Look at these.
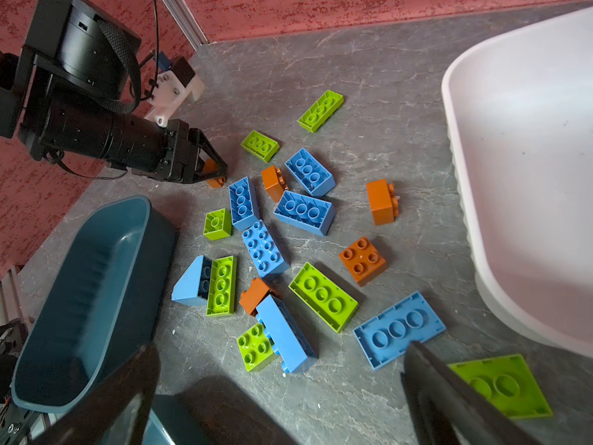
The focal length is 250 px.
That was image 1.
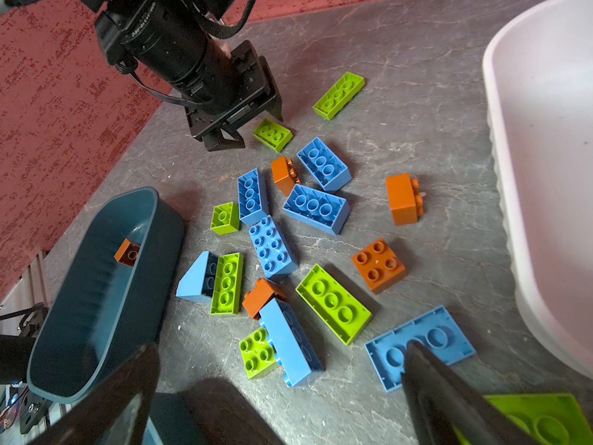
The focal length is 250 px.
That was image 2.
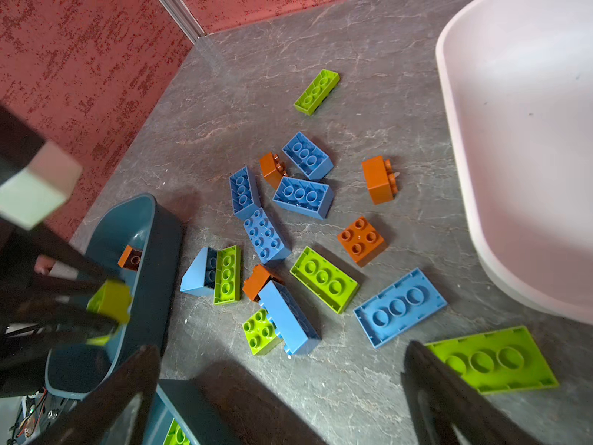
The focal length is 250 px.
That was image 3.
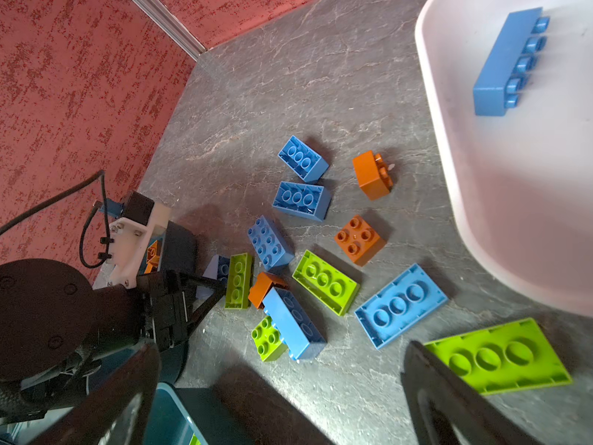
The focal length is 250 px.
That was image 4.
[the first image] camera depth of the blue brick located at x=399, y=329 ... 21.6 centimetres.
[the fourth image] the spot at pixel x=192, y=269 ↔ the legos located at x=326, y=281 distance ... 23.3 centimetres.
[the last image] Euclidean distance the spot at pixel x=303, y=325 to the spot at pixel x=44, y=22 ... 79.0 centimetres.
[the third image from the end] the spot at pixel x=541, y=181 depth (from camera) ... 20.5 centimetres.
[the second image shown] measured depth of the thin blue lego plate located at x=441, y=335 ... 18.7 centimetres.
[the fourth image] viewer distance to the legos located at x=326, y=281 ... 24.9 centimetres.
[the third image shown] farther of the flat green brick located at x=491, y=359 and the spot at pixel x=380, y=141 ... The spot at pixel x=380, y=141.
